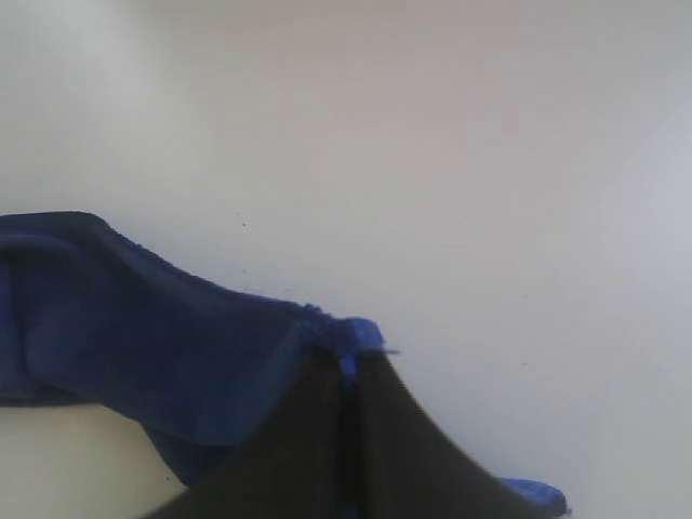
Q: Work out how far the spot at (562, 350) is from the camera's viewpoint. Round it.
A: 0.37 meters
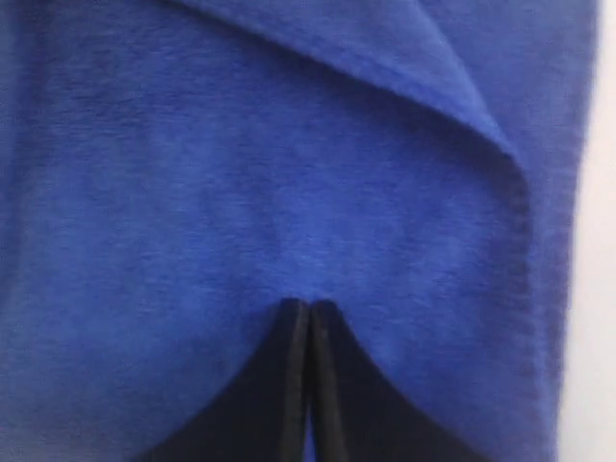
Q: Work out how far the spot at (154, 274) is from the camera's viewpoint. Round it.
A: 0.11 meters
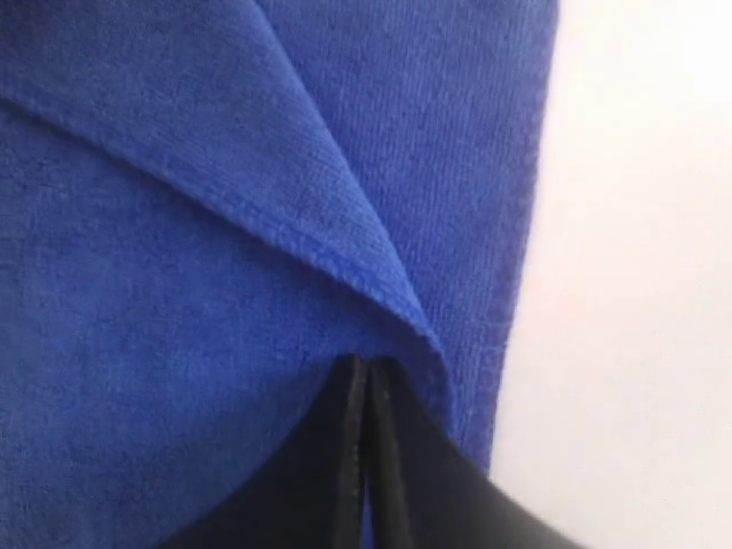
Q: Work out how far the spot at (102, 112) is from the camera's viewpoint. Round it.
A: 0.11 meters
